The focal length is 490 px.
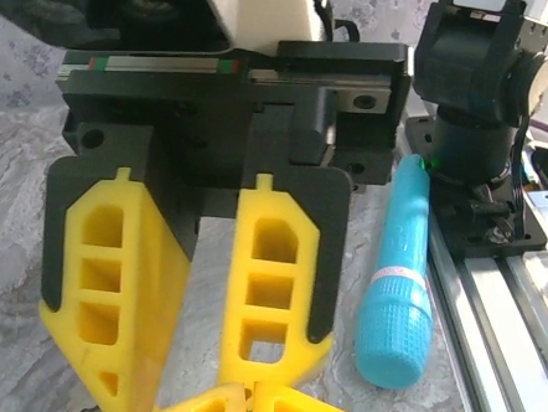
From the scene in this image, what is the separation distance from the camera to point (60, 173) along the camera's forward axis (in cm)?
11.9

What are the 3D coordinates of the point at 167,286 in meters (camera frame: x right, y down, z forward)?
(-0.031, 0.024, 0.141)

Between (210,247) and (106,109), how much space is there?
28.5 cm

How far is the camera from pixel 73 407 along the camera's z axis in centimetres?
29.7

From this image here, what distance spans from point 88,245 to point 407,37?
2.158 feet

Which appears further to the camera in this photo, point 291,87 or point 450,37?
point 450,37

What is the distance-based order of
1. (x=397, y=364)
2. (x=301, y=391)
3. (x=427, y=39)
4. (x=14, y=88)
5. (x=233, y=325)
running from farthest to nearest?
1. (x=14, y=88)
2. (x=427, y=39)
3. (x=301, y=391)
4. (x=397, y=364)
5. (x=233, y=325)

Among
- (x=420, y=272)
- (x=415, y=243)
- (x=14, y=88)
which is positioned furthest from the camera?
(x=14, y=88)

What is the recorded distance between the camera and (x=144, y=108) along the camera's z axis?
0.125 m

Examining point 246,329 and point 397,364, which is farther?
point 397,364

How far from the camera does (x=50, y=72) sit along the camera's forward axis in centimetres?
72.2

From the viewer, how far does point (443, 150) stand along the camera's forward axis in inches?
16.34

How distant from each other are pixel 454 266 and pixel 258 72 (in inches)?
11.49

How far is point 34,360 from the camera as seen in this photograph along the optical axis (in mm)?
328

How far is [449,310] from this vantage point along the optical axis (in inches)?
13.33

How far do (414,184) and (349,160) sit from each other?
27.1cm

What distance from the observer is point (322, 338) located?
4.33 inches

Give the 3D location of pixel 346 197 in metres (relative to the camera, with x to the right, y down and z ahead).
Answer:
(0.016, -0.002, 0.113)

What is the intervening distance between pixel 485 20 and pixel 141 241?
0.310 metres

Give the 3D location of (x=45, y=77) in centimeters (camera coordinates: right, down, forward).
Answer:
(-35.0, -19.6, 72.8)

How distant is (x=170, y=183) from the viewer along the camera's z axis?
0.457ft

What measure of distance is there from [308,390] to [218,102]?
0.227 meters
